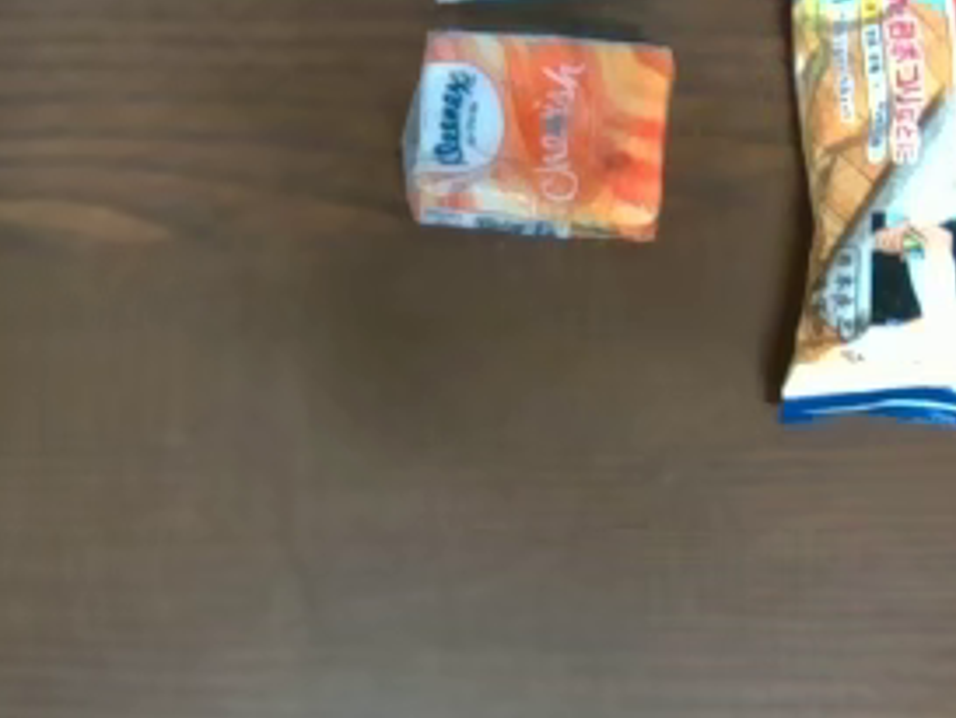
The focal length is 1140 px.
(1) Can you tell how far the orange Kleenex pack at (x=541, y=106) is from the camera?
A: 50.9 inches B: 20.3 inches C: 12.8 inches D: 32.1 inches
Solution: C
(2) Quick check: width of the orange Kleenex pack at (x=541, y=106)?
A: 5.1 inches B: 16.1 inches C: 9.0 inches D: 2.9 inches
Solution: D
